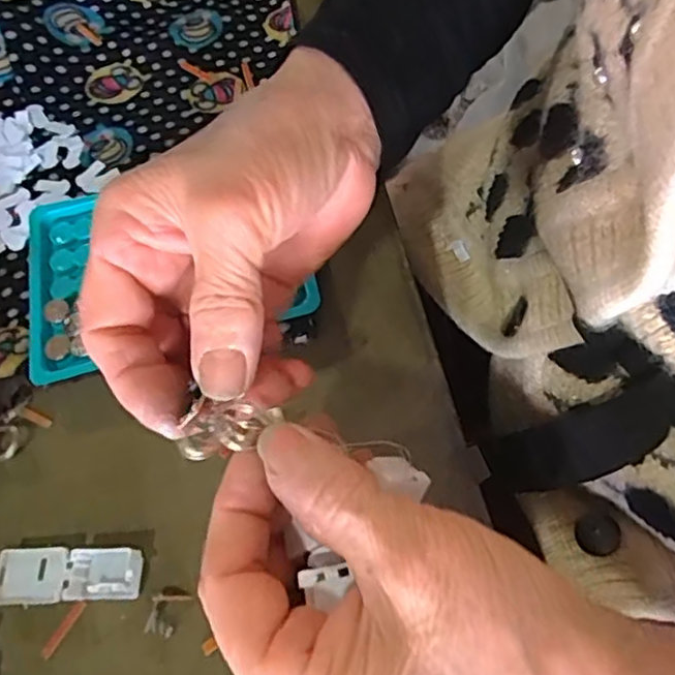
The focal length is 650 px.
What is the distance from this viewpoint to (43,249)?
325mm

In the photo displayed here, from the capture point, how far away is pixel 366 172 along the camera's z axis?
0.762 ft

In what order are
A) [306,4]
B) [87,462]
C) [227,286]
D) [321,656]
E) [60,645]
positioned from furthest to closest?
1. [306,4]
2. [87,462]
3. [60,645]
4. [227,286]
5. [321,656]

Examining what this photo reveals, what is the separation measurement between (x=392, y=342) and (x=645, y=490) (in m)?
0.130

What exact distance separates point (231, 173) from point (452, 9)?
13.5cm

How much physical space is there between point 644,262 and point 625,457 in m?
0.136

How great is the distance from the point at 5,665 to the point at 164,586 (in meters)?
0.063

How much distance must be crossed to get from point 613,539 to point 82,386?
0.257m

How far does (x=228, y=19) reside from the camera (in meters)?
0.371

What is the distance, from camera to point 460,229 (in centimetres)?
39.3

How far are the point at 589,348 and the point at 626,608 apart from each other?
0.115 metres

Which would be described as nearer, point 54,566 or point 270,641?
point 270,641

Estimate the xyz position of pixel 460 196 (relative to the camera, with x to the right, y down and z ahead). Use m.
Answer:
(0.080, -0.093, 0.403)

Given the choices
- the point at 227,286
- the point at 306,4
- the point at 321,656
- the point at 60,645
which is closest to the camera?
the point at 321,656

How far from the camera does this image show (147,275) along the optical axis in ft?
0.706

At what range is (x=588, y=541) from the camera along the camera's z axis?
320mm

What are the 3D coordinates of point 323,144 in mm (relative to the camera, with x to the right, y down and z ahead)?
(-4, -65, 208)

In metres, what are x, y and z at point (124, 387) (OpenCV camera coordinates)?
(-0.064, 0.013, 0.207)

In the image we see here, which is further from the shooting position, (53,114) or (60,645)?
(53,114)

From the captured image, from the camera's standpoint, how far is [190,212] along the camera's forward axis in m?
0.197

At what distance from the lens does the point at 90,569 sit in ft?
0.915

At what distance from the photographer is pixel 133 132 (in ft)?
1.159

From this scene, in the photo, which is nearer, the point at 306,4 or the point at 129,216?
the point at 129,216
